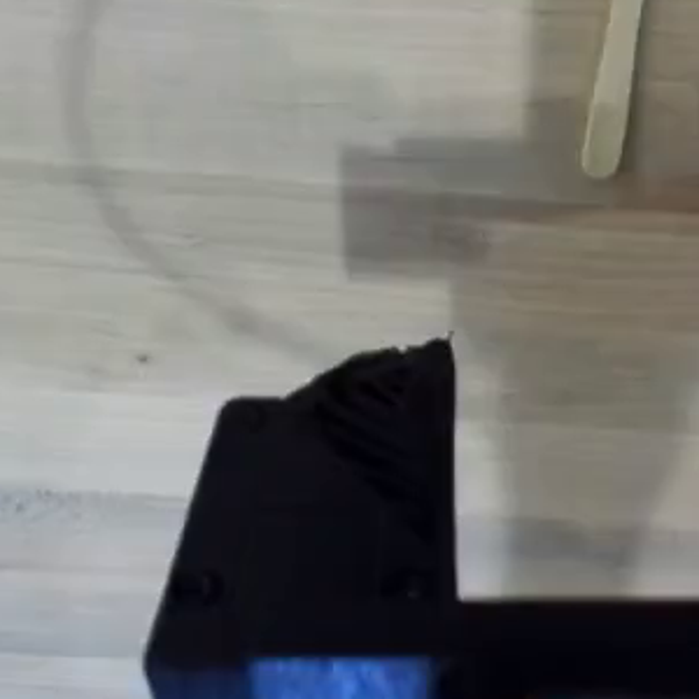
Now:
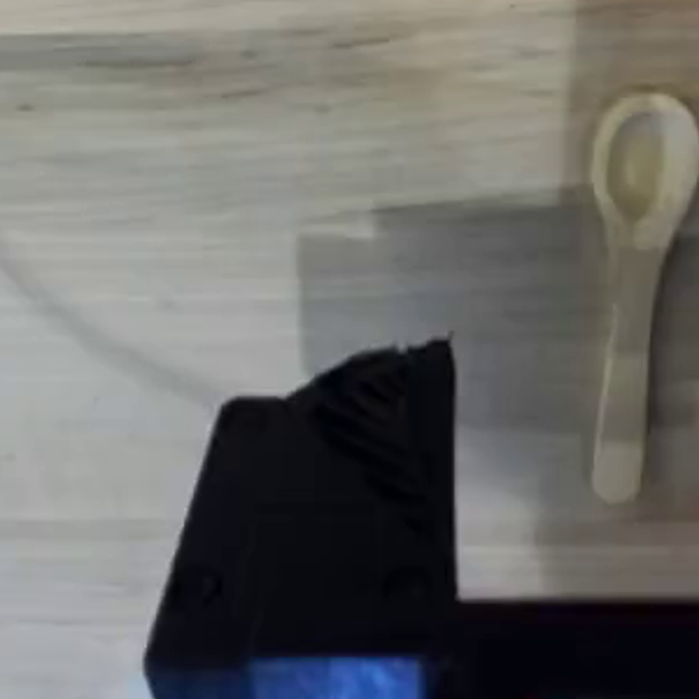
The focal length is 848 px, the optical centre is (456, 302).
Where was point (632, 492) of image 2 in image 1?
[611, 172]
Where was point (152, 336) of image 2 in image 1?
[244, 0]
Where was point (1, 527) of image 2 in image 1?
[88, 171]
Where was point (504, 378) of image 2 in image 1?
[519, 64]
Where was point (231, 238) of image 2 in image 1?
out of view
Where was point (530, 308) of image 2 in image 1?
[546, 3]
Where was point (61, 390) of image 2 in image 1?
[162, 43]
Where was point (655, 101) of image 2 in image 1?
out of view
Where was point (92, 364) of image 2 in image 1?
[190, 21]
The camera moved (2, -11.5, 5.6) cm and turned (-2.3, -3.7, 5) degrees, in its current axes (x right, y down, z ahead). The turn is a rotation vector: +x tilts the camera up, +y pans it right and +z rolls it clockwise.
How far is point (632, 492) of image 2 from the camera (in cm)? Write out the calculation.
Match in image 1: (611, 172)
Lens distortion: small
Corrected for the turn = (611, 172) rotated by (2.3, 3.7, -5) degrees = (656, 119)
Disparity in y = 119 - 492 = -373 px
Pixels from centre = 119 - 302 = -183 px
Depth = (focal length · move down - pixels from centre · move ahead) / disparity = (848 · (-11.5) - (-183) · 5.6) / (-373) = (-9752 - (-1024.8)) / (-373) = -8727.2 / (-373) = 23.4 cm
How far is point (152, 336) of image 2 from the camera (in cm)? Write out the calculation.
Match in image 1: (244, 0)
Lens distortion: small
Corrected for the turn = (244, 0) rotated by (2.3, 3.7, -5) degrees = (272, -17)
Disparity in y = -17 - 336 = -353 px
Pixels from centre = -17 - 302 = -319 px
Depth = (focal length · move down - pixels from centre · move ahead) / disparity = (848 · (-11.5) - (-319) · 5.6) / (-353) = (-9752 - (-1786.4)) / (-353) = -7965.6 / (-353) = 22.6 cm
